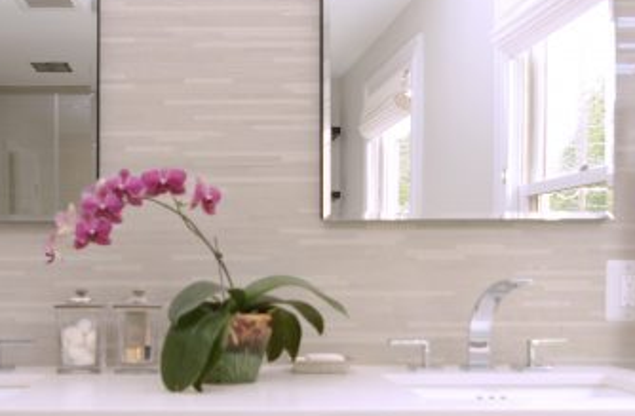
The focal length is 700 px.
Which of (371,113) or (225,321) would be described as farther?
(371,113)

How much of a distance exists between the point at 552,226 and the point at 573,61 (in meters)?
0.39

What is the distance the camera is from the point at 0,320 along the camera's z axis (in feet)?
5.05

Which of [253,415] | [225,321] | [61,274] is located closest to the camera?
[253,415]

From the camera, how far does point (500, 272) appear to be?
1727 mm

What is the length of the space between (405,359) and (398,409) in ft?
1.81

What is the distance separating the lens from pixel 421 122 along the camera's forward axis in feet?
5.62

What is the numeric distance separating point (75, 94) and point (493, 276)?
1.07 m

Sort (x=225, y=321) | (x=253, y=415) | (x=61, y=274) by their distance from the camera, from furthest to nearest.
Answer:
(x=61, y=274) > (x=225, y=321) > (x=253, y=415)

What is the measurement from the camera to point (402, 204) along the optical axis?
169cm

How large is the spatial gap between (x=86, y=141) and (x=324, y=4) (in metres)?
0.64

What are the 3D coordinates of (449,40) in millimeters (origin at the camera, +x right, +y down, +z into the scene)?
(296, -385, 1740)

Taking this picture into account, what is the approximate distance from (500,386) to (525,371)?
0.09 m

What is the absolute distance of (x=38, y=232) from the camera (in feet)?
5.16

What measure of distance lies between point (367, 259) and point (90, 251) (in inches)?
25.8

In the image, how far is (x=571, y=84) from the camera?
5.79 feet

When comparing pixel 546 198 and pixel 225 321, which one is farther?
pixel 546 198

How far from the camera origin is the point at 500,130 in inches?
68.4

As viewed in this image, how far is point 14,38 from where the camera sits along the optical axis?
1.59m

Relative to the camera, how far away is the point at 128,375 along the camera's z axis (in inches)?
57.3

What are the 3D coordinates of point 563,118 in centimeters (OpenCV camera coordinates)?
(56, -20, 177)

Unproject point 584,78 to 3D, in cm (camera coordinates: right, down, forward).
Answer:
(60, -29, 177)
